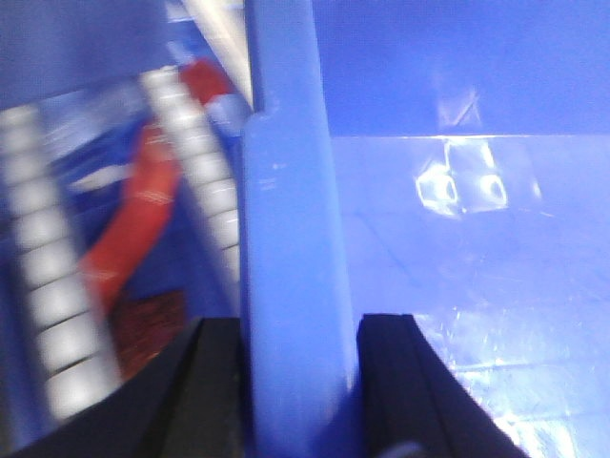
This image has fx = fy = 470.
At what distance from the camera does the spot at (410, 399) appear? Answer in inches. 3.1 inches
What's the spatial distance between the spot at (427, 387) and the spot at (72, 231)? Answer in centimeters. 37.2 centimeters
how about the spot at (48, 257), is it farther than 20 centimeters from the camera yes
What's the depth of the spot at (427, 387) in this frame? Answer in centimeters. 8.1 centimeters
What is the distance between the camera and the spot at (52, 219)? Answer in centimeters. 40.1 centimeters
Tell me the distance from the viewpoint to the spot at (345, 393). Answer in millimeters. 87 millimeters
